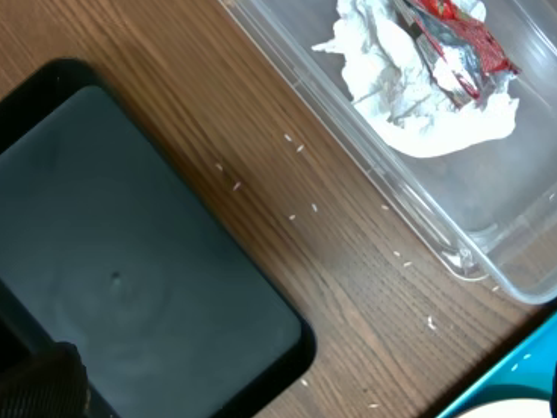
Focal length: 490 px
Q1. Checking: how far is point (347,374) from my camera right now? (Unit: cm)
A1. 37.4 cm

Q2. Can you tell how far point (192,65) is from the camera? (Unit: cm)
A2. 37.5 cm

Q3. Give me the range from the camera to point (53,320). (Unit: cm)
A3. 37.8 cm

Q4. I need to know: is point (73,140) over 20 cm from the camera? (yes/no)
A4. yes

